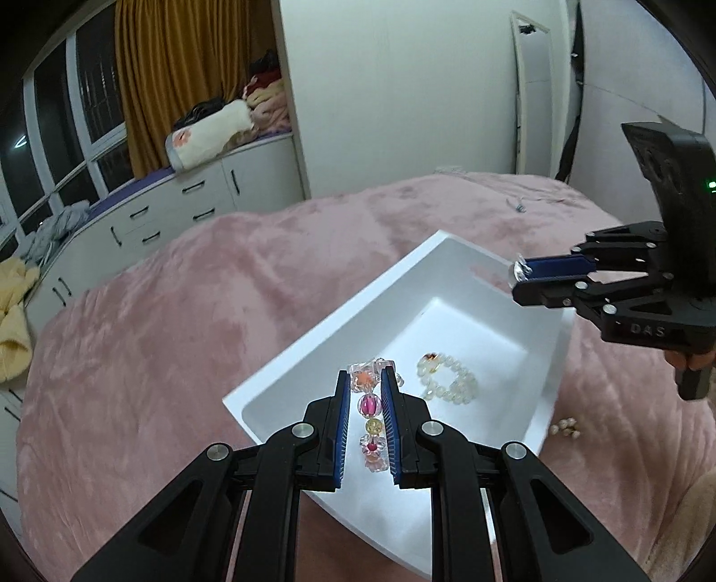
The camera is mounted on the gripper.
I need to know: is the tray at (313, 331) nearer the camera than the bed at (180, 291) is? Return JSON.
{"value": true}
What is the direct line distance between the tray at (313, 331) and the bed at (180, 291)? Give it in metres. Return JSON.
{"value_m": 0.261}
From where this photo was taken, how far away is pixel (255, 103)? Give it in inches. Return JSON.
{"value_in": 38.9}
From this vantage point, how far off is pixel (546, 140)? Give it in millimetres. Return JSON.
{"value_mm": 1203}
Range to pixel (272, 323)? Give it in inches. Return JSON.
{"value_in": 12.9}
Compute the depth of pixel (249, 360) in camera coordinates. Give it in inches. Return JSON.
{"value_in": 10.8}
